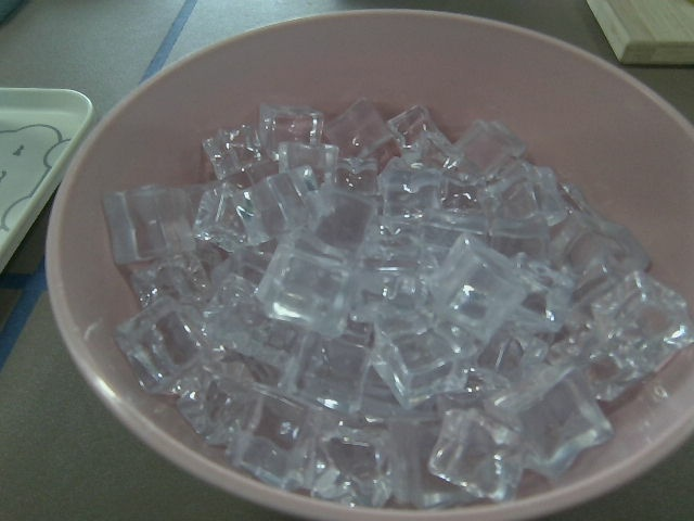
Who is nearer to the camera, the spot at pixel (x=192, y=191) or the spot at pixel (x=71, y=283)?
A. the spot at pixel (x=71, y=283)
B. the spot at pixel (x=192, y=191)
A
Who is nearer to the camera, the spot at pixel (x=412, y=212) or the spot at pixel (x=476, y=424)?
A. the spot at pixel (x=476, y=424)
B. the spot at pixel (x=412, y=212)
A
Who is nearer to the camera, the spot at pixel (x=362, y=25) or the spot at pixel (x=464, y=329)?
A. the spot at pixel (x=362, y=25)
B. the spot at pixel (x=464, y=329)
B
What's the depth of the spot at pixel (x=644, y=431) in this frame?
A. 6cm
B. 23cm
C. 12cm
C
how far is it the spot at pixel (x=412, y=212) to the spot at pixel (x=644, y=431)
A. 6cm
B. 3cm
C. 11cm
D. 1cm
C
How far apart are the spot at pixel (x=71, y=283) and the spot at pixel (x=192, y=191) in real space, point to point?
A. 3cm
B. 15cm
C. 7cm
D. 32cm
C
